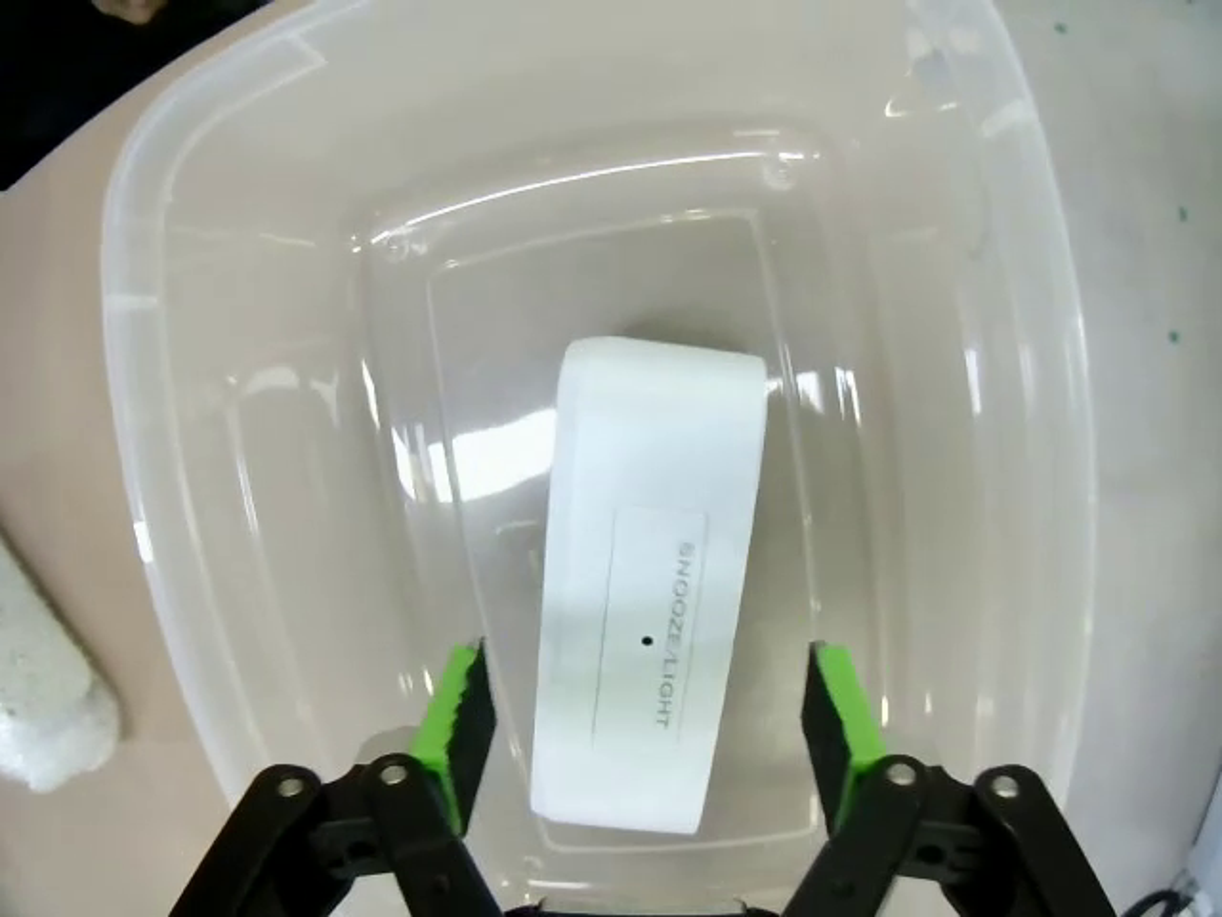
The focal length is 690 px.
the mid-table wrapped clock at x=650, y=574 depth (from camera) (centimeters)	15.6
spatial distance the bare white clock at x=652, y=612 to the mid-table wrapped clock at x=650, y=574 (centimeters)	0.9
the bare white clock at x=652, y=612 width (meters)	0.046
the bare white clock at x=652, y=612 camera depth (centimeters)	15.8
